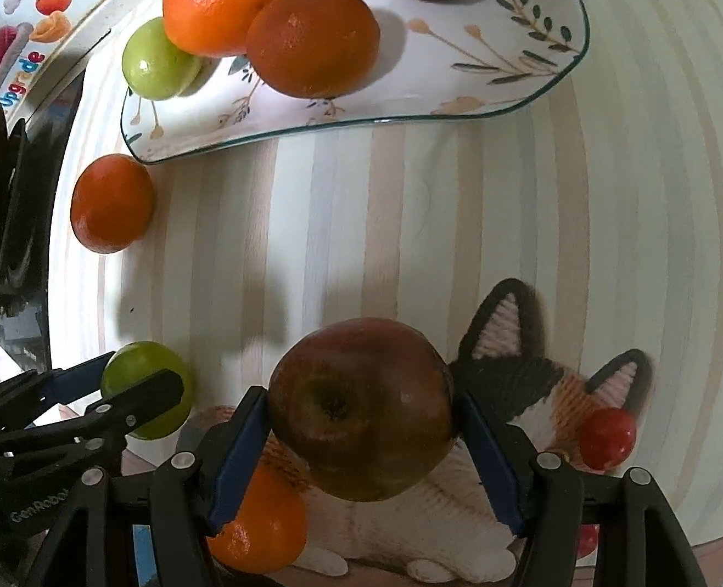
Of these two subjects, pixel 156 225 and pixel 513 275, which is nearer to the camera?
pixel 513 275

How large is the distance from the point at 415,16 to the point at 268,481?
9.53 inches

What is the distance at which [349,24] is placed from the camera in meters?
0.10

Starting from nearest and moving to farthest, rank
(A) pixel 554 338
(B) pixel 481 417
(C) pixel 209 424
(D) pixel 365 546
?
1. (B) pixel 481 417
2. (A) pixel 554 338
3. (D) pixel 365 546
4. (C) pixel 209 424

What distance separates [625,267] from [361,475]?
0.13m

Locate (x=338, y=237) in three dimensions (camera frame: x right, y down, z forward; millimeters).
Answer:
(-10, -25, 150)

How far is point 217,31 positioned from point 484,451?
197mm

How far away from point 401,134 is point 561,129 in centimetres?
7.4

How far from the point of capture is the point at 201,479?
65 mm

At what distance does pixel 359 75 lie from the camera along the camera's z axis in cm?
12.2

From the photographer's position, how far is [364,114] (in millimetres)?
119

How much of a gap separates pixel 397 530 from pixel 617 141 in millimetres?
218

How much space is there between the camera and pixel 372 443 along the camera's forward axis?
8.5 cm

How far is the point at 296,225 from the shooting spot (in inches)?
6.16

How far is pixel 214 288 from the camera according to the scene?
17.2cm

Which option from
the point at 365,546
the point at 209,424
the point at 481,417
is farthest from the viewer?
the point at 209,424

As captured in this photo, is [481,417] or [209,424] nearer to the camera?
[481,417]

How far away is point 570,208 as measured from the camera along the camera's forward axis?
11.9cm

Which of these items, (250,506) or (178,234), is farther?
(178,234)

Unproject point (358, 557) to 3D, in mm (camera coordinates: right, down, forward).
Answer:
(-2, 150, 150)

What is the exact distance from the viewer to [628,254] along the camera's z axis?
0.365ft

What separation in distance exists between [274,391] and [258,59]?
0.406 ft

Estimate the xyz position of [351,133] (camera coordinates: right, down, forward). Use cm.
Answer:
(-0.5, -7.5, 14.8)
